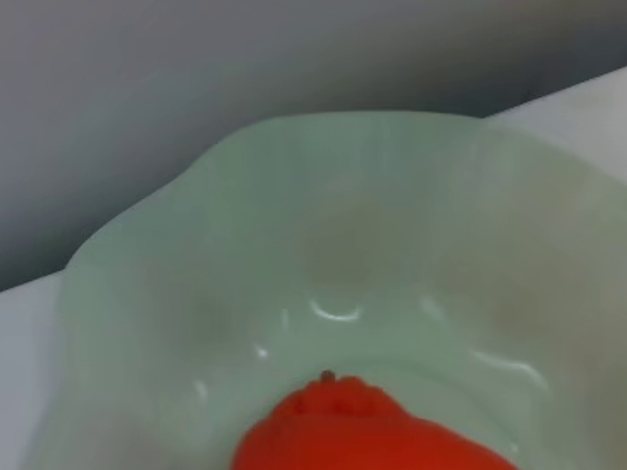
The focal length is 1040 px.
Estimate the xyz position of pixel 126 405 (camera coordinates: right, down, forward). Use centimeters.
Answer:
(-5.2, 4.8, 28.9)

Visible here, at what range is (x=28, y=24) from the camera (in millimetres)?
284

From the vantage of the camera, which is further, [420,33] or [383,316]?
[420,33]

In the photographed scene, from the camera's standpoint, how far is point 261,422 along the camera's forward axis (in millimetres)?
296

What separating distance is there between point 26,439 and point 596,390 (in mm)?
180

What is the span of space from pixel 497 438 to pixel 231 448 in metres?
0.086

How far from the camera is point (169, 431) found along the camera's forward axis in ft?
1.023

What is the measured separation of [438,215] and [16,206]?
141mm

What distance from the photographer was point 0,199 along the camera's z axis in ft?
1.115

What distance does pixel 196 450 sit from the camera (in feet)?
1.047

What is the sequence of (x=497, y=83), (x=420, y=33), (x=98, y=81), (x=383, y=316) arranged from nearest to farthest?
(x=98, y=81)
(x=383, y=316)
(x=420, y=33)
(x=497, y=83)

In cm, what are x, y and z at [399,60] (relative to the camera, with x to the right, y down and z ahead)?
(3.3, -6.7, 40.7)

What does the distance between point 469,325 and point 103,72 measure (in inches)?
5.74

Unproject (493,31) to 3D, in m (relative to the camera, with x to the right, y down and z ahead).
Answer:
(0.071, -0.081, 0.428)

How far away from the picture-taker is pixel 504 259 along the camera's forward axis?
347 mm

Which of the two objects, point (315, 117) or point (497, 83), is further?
point (497, 83)

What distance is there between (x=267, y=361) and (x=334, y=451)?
0.261 feet

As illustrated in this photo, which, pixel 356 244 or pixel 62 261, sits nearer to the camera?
pixel 356 244

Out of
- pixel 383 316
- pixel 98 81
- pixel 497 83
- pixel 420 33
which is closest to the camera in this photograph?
pixel 98 81

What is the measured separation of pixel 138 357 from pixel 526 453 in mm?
129

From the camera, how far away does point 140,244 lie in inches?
11.84

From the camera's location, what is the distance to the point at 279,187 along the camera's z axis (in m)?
0.325

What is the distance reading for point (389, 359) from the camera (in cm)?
34.7
